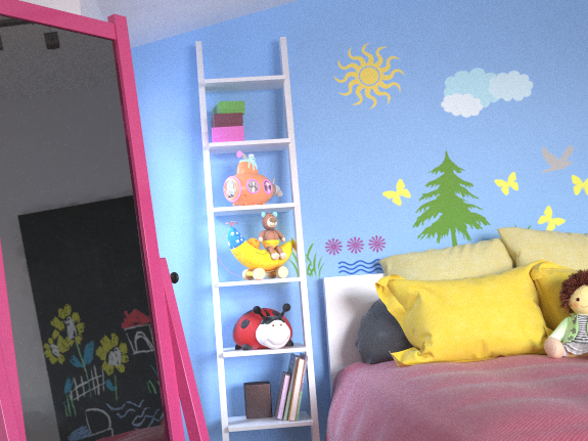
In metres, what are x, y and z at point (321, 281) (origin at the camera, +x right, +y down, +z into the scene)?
(0.12, 0.27, 3.98)

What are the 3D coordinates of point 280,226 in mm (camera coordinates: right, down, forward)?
(-59, 28, 3978)

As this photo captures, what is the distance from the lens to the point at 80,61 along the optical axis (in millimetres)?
2101

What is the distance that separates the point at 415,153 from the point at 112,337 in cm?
232

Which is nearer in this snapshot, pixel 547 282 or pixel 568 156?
pixel 547 282

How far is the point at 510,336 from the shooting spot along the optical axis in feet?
10.8

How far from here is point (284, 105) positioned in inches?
155

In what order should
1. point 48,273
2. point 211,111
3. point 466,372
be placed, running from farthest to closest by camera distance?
point 211,111 > point 466,372 > point 48,273

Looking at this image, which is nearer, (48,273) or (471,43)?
(48,273)

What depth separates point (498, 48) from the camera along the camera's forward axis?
4121 mm

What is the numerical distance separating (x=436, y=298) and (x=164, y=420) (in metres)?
1.57

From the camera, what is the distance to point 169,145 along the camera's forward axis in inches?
156

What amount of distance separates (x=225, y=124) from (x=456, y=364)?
1.37 metres

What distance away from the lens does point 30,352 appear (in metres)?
1.83

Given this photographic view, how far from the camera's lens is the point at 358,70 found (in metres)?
4.06

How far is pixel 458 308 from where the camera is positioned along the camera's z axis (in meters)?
3.35

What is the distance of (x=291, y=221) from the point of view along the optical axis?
3984 mm

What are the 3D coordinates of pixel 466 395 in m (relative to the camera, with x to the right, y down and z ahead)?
(0.48, 0.48, 2.49)

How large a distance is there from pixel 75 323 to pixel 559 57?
292 centimetres

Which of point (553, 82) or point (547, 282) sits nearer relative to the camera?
point (547, 282)

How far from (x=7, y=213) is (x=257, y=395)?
2052 millimetres

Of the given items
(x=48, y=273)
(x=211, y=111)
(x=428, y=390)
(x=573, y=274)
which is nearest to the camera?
(x=48, y=273)

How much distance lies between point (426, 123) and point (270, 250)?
3.10ft
